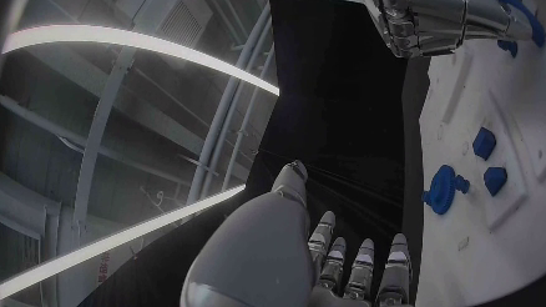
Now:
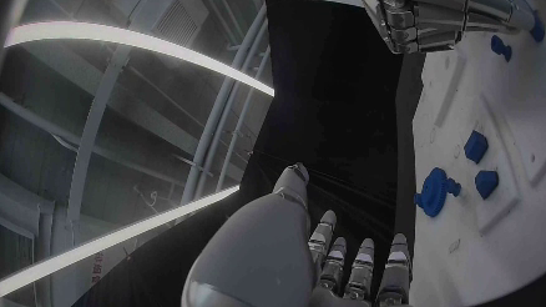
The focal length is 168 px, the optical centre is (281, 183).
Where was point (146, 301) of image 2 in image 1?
[152, 300]
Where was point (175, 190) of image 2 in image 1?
[181, 190]
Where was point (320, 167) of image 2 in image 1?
[326, 166]
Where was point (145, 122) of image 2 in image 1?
[150, 123]
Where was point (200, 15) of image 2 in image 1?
[203, 16]
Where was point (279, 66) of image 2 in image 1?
[284, 65]
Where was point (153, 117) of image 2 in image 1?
[159, 118]
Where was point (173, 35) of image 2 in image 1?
[178, 36]
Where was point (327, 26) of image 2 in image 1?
[331, 24]
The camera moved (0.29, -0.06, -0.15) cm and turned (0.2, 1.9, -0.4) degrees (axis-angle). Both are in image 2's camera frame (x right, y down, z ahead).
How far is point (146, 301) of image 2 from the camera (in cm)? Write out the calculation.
Same point in image 1: (152, 300)
Lens distortion: too large to triangulate
Depth ≈ 57.5 cm
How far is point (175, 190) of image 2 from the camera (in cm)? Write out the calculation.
Same point in image 1: (181, 190)
Lens distortion: too large to triangulate
Depth ≈ 234.8 cm
